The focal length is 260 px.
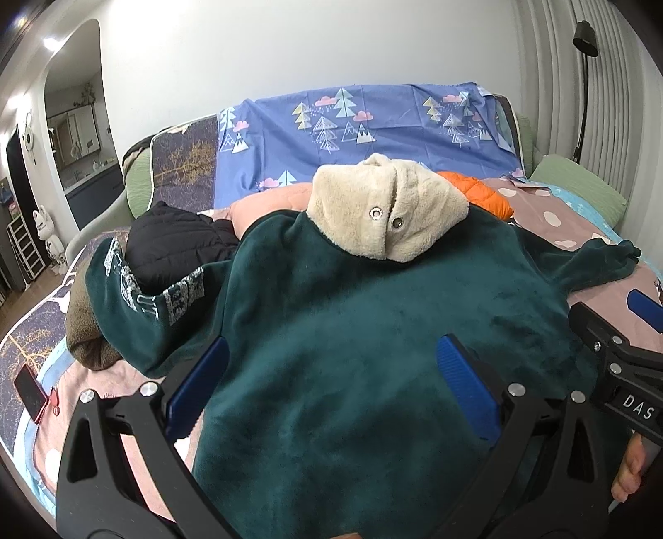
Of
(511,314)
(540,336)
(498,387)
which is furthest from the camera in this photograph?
(511,314)

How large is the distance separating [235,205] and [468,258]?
454 millimetres

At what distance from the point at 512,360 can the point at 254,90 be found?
1.388 meters

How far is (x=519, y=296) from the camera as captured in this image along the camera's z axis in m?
0.287

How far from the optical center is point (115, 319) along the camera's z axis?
0.281 meters

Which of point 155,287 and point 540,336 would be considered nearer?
point 540,336

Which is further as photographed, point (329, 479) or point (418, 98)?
point (418, 98)

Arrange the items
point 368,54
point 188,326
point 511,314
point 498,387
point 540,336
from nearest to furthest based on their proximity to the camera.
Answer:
point 498,387 < point 540,336 < point 511,314 < point 188,326 < point 368,54

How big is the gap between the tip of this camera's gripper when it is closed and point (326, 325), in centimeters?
19.3

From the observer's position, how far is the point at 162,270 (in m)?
0.325

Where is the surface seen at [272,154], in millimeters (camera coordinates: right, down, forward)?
(-254, -471, 1017)

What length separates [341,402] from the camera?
0.753 ft

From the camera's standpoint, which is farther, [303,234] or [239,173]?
[239,173]

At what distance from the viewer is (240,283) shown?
326 mm

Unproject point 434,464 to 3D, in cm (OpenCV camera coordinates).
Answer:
(9.1, 17.7, 15.9)

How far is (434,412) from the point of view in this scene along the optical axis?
202 mm

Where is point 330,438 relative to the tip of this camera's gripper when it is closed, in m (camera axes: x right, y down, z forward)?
(-0.001, 0.129, 0.067)

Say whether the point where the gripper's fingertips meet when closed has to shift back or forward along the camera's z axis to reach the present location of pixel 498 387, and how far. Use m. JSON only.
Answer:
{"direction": "back", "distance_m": 0.064}

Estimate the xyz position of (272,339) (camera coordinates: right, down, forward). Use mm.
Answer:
(-73, 94, 302)

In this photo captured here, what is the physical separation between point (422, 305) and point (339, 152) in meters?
0.860

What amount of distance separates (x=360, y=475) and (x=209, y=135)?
1.319 m

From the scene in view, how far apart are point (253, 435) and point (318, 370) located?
0.103 m

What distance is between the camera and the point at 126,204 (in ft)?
3.630

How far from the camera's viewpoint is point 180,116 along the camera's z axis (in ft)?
3.477

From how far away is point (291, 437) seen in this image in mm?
200

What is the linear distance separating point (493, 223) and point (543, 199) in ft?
1.794

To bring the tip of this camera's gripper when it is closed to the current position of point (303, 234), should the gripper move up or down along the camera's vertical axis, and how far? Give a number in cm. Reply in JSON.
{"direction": "up", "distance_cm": 7.7}
